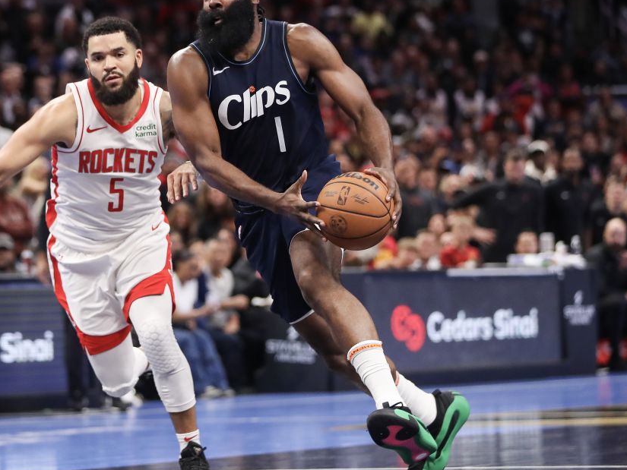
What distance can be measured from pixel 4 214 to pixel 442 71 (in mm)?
10313

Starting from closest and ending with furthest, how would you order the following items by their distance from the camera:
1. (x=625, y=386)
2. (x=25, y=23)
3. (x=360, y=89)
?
(x=360, y=89) < (x=625, y=386) < (x=25, y=23)

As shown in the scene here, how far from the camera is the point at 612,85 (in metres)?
24.6

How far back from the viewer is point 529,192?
49.4 feet

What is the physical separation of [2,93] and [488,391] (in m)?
6.88

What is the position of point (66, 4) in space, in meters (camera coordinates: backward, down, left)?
(-19.19, -3.27, 3.51)

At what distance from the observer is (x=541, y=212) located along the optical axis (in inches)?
607

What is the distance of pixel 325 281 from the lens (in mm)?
6143

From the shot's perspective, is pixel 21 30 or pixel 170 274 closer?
pixel 170 274

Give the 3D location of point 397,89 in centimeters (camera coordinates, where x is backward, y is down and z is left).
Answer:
(-2042, -218, -125)

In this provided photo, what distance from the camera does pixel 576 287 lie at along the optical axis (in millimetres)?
15001

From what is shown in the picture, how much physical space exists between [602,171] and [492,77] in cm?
345

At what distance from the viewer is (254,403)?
12512mm

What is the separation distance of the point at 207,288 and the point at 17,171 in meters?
7.15

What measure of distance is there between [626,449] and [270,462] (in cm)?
195

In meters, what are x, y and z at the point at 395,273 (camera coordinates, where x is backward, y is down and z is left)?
(-13.41, 0.38, -0.81)

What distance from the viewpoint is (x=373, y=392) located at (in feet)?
19.6

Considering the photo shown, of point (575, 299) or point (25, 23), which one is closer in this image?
point (575, 299)

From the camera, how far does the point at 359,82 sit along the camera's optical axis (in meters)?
6.38

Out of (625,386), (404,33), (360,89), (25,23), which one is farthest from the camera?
(404,33)

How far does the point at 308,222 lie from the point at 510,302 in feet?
28.6

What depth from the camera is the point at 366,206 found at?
19.3 ft

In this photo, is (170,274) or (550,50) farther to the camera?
(550,50)
